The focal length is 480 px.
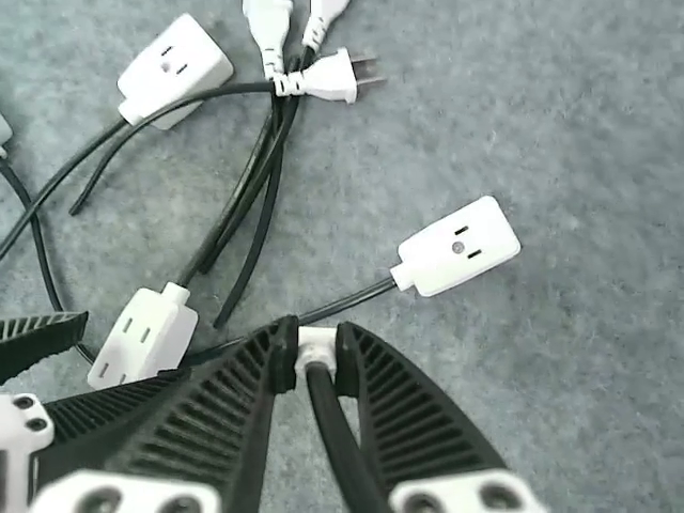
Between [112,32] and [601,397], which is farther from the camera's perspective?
[112,32]

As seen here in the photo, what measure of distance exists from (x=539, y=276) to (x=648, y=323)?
5.4 centimetres

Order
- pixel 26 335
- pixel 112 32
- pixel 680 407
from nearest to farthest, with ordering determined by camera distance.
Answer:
pixel 26 335, pixel 680 407, pixel 112 32

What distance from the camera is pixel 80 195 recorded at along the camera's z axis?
0.261 m

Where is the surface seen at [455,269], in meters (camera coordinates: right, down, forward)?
(0.054, 0.008, 0.222)

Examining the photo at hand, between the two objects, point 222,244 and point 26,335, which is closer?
point 26,335

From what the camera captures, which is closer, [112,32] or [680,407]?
[680,407]

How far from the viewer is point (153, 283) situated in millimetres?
248

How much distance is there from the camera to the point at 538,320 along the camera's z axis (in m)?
0.235

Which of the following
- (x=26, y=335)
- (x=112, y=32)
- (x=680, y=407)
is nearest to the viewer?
(x=26, y=335)

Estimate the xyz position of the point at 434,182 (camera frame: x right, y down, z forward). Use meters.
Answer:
(0.050, -0.035, 0.247)

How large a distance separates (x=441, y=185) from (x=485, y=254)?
1.82 inches

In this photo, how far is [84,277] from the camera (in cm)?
25.1

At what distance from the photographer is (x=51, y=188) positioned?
0.257 m

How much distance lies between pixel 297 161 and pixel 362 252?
59mm

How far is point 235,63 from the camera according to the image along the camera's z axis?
26.2 cm

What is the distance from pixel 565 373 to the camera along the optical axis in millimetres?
231

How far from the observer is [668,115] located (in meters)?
0.243

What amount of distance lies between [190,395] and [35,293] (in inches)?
7.82

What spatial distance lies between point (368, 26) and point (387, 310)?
15.1cm

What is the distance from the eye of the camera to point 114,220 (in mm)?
256

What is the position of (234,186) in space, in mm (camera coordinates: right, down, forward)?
(-54, -34, 255)

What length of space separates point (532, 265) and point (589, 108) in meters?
0.086
